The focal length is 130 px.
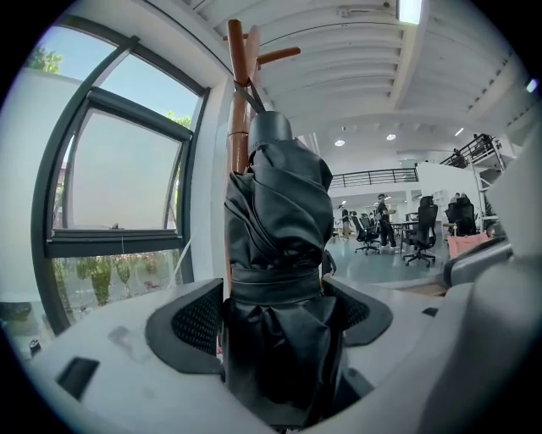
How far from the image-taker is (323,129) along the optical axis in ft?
5.863

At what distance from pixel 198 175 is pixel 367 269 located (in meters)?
2.853

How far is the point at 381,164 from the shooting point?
5108 millimetres

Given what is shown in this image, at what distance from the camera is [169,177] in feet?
2.789

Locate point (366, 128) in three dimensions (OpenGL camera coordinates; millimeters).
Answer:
(4759, 4495, -4895)

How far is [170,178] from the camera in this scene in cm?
85.8

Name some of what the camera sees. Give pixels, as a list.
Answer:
- folded black umbrella [277, 221]

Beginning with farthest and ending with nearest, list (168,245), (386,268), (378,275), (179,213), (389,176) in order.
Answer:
(389,176), (386,268), (378,275), (179,213), (168,245)

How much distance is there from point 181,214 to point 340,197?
6855 millimetres

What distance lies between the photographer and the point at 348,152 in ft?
18.452

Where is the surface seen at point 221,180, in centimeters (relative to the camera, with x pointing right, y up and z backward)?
(-30.7, 21.2, -72.0)

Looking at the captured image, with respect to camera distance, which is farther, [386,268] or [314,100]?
[386,268]

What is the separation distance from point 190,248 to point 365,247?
388.4 centimetres

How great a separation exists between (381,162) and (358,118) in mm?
5781

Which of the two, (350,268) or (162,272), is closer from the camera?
(162,272)

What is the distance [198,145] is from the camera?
0.859 metres

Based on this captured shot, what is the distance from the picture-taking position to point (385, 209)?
10.297 feet

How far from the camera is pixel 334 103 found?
1.439 m
